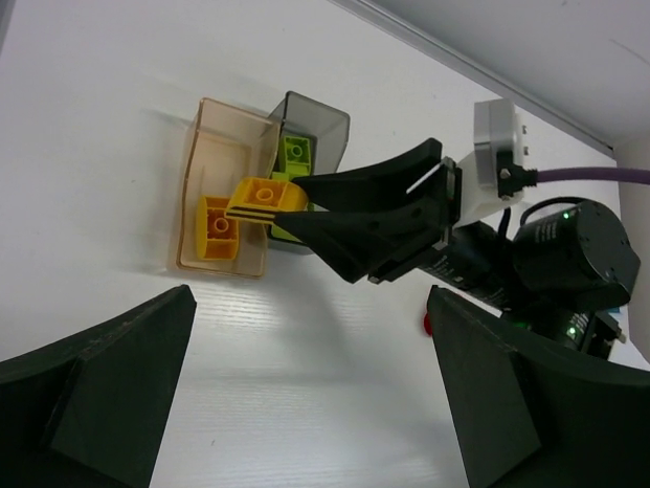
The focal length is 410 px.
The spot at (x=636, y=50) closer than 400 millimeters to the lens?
No.
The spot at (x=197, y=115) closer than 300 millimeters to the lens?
No.
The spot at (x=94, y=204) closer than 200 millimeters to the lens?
No.
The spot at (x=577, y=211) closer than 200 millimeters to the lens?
No.
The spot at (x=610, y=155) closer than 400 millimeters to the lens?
No.
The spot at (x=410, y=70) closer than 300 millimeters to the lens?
No.
